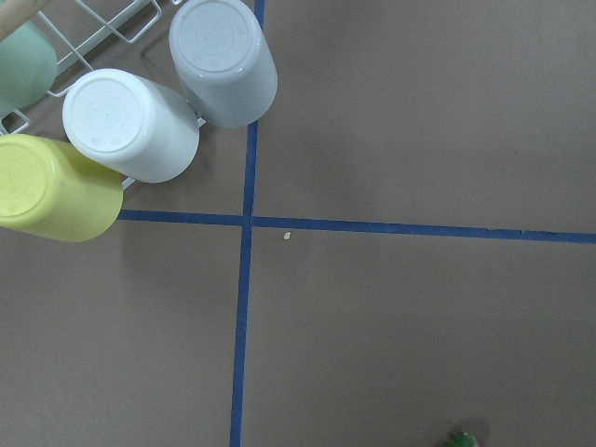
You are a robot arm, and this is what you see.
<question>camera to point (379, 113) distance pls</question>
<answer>Its depth is about 421 millimeters.</answer>
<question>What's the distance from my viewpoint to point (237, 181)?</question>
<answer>Close to 415 millimeters.</answer>
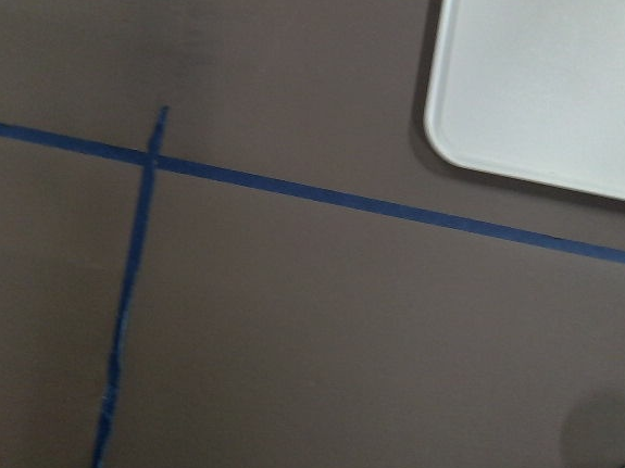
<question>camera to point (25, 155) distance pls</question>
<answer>Its depth is about 352 millimeters.</answer>
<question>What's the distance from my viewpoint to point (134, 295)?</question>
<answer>Close to 357 millimeters.</answer>
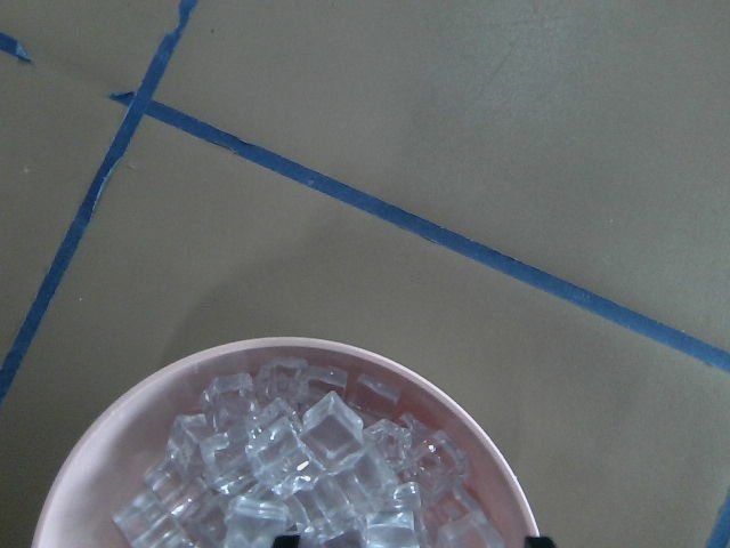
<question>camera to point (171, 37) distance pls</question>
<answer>Its depth is about 319 millimeters.</answer>
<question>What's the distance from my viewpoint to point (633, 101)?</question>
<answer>Close to 307 millimeters.</answer>
